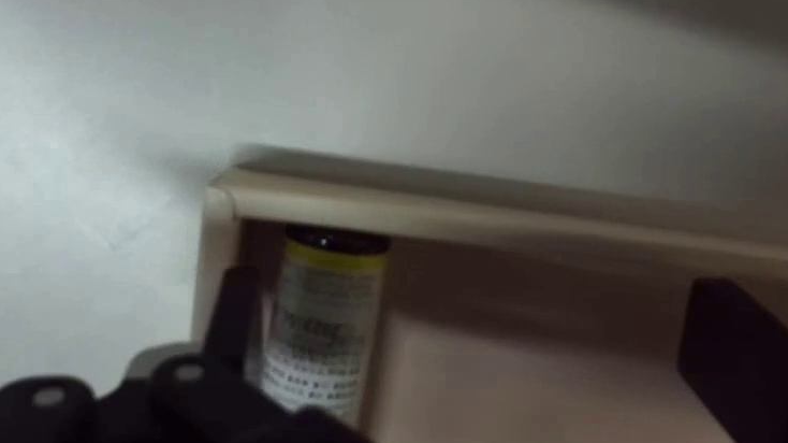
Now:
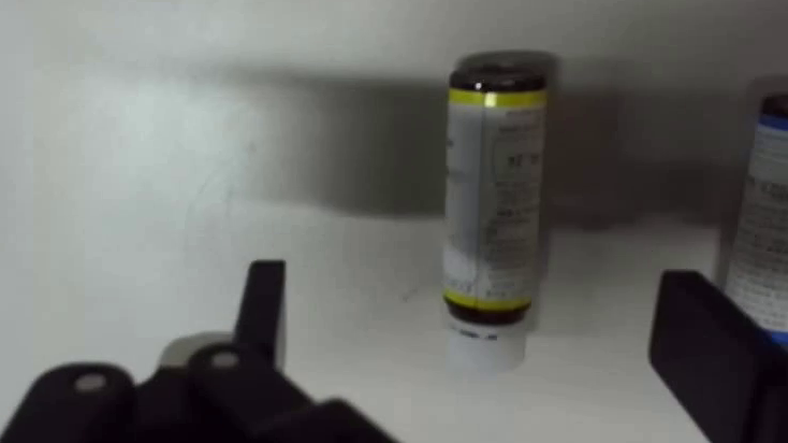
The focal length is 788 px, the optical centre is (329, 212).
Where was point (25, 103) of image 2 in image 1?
out of view
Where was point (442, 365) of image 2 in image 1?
out of view
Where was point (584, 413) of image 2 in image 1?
out of view
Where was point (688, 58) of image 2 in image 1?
out of view
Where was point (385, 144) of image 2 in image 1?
out of view
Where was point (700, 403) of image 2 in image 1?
on the gripper
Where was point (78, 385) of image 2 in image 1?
on the gripper
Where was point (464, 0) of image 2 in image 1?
out of view
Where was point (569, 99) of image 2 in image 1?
out of view
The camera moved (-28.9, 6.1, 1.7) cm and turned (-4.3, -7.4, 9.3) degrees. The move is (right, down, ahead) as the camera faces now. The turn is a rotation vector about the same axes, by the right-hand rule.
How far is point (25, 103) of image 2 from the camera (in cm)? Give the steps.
Match in image 1: out of view, so can't triangulate
Depth ~ 21.9 cm
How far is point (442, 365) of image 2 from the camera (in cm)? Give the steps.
Match in image 1: out of view, so can't triangulate
Depth ~ 23.3 cm
